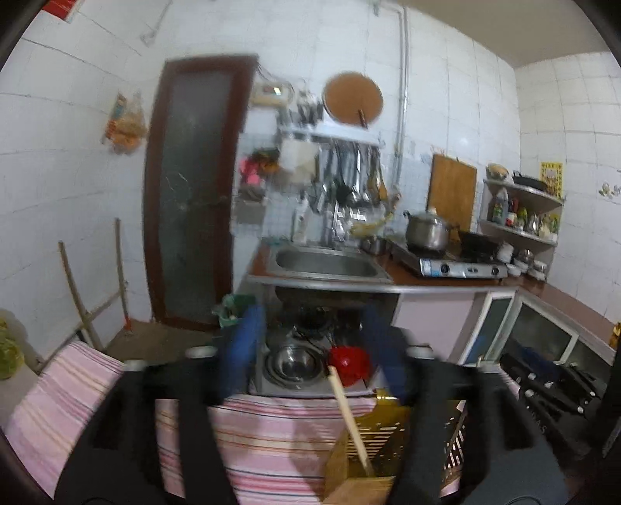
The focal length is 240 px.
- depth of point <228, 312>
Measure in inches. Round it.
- 49 inches.
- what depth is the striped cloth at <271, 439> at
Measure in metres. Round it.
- 0.26 metres.
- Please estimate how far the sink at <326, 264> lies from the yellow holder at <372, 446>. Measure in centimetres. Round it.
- 90 centimetres.
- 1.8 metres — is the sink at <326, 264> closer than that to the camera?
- Yes.
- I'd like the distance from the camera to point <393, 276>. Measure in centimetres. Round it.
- 102 centimetres.
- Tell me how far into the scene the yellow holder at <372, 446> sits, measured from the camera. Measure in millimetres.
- 207 millimetres.
